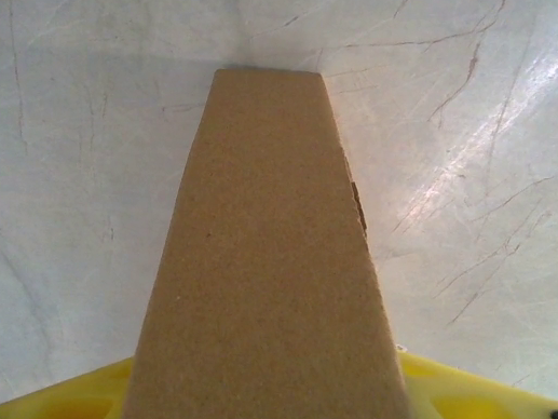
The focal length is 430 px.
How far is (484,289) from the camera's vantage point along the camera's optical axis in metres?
0.203

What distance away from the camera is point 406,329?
22.8 cm

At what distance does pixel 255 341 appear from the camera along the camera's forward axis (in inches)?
2.47

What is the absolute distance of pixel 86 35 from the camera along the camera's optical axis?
0.148 metres

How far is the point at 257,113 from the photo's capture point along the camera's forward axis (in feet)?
0.394

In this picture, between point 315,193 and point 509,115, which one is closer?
point 315,193

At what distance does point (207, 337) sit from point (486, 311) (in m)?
0.189

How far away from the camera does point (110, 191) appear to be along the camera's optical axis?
193mm

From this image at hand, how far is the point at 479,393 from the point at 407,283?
0.140m

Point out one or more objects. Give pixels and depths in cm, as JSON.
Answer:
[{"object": "box", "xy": [269, 267], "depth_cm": 7.4}]

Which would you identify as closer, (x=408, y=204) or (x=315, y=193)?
(x=315, y=193)

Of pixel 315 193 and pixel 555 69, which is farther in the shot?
pixel 555 69

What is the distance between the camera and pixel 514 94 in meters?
0.144

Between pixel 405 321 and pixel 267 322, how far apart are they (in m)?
0.177

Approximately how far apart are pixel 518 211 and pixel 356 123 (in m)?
0.077

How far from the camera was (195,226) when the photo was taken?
8.1 cm

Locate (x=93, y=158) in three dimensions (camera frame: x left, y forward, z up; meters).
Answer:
(0.082, 0.183, 0.023)

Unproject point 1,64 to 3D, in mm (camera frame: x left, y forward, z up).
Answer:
(108, 159, 57)
